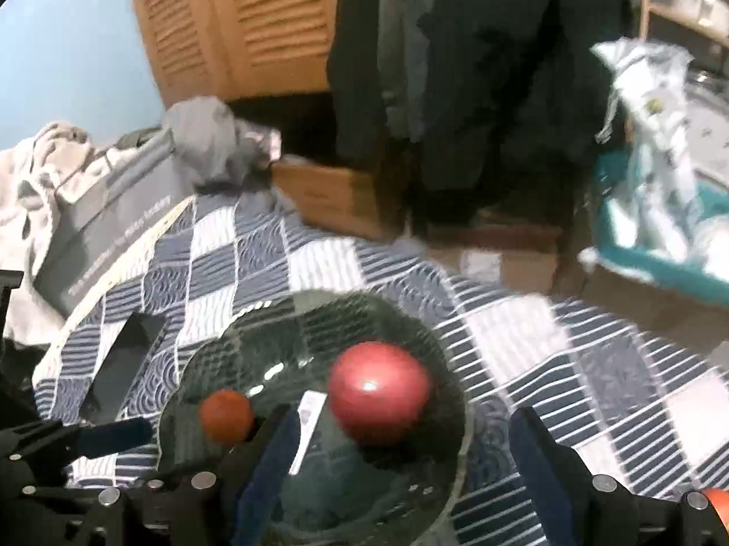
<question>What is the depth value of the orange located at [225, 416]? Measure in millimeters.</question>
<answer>237 mm</answer>
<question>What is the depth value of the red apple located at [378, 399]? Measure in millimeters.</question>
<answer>220 mm</answer>
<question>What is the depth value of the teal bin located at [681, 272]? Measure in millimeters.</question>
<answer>364 mm</answer>
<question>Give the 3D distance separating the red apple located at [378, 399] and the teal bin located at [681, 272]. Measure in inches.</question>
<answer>17.1 in</answer>
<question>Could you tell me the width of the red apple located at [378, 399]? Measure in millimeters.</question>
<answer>72 mm</answer>
